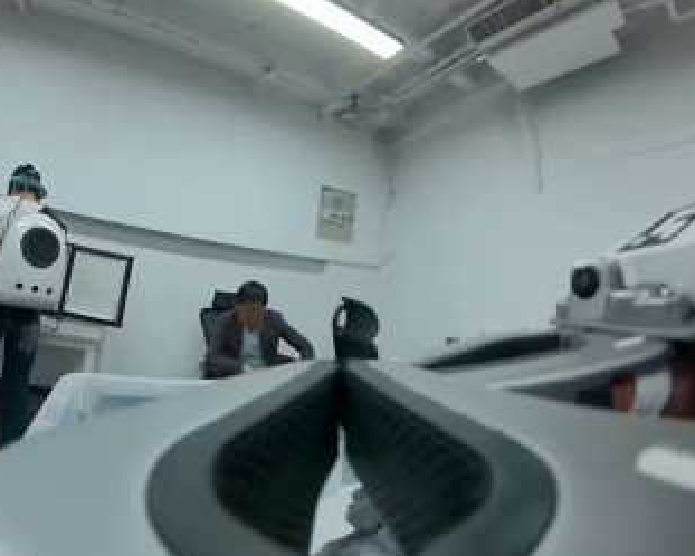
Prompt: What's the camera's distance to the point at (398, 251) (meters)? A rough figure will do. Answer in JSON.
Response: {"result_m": 3.57}

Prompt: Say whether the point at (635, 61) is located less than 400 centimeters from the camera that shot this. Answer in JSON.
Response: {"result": true}

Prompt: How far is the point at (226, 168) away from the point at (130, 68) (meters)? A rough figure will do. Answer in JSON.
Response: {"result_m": 1.26}

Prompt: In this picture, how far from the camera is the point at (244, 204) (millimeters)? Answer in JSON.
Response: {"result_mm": 2900}

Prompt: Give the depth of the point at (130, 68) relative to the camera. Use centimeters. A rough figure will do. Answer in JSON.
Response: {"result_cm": 218}

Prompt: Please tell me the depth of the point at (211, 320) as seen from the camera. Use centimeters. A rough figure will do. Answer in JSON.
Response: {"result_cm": 230}

